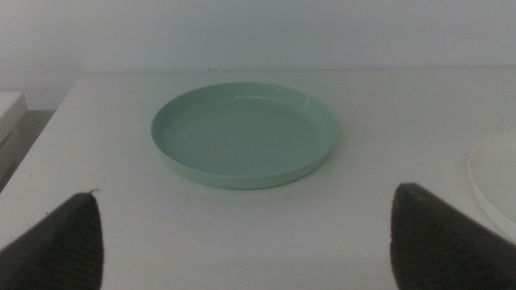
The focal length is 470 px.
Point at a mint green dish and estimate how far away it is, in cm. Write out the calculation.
Location: (244, 133)
Endpoints: (152, 136), (336, 136)
Apparent size = 336 − 152 = 184 px
True size ≈ 17.9 cm
Distance from the camera = focal length × true size ÷ apparent size = 470 × 17.9 ÷ 184 = 45.7 cm
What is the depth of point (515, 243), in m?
0.34
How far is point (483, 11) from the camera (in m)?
0.60
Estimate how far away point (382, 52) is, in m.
0.63
